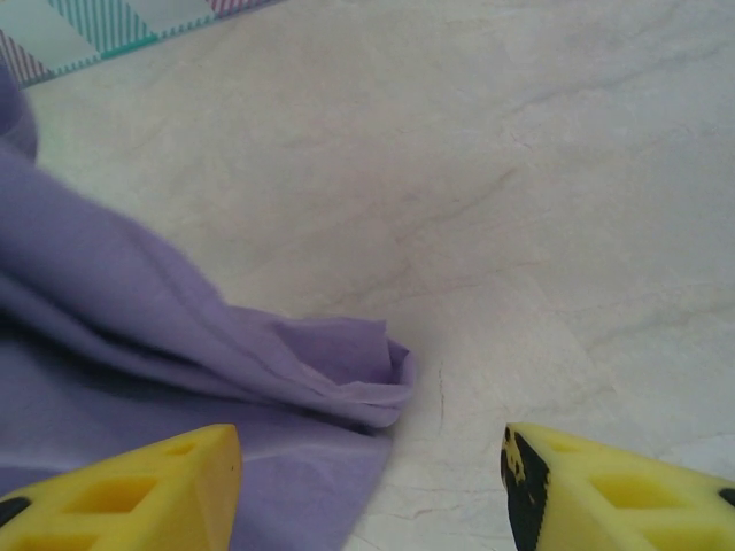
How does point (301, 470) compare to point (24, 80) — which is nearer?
point (301, 470)

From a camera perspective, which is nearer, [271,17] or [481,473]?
[481,473]

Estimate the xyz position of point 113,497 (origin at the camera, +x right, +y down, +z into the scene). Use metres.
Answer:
(-0.040, 0.036, 0.072)

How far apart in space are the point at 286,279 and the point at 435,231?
0.115 metres

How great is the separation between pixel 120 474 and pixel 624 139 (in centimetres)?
32.0

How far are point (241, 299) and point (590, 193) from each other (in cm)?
25.2

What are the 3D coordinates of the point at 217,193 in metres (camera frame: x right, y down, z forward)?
(-0.126, -0.073, 0.392)

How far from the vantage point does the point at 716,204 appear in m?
0.254

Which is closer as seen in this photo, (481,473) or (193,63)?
(481,473)

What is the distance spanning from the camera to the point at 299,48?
1.388ft

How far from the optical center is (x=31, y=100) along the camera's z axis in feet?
1.849

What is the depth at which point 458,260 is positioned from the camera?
0.968ft

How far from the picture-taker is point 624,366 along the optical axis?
0.241 meters

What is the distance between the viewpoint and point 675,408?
0.745 ft

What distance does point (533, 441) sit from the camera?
3.13 inches

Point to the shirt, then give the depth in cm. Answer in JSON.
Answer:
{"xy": [345, 373], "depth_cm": 27.0}

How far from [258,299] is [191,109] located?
0.232m

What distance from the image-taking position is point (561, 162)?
0.966 feet
